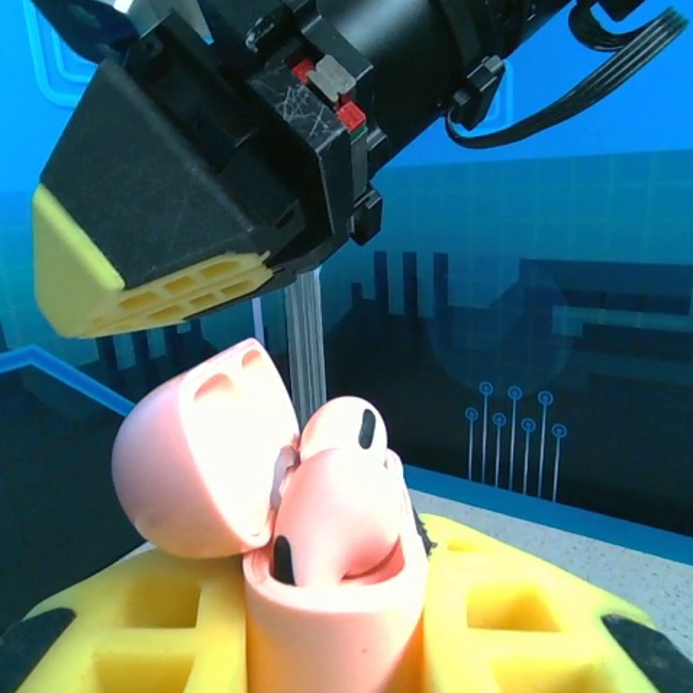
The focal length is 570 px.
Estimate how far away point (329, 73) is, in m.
0.114
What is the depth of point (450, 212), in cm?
68.3
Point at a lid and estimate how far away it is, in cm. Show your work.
Pixel: (171, 438)
Edges: (169, 381), (259, 547)
Span in pixels = √((259 - 169)² + (547 - 381)²) = 189 px
True span ≈ 2.1 cm
Depth = focal length × true span / span in pixels = 570 × 2.1 / 189 = 6.3 cm
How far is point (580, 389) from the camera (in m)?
0.650
